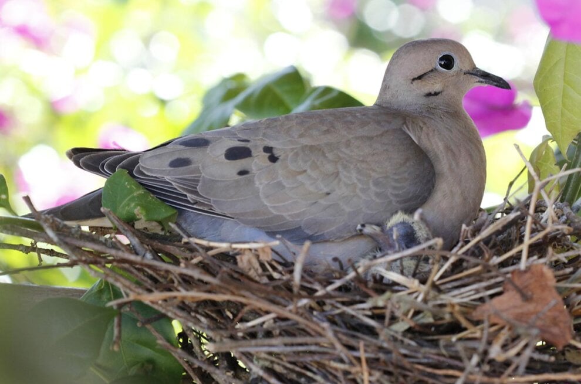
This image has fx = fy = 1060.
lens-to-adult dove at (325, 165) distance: 457 millimetres
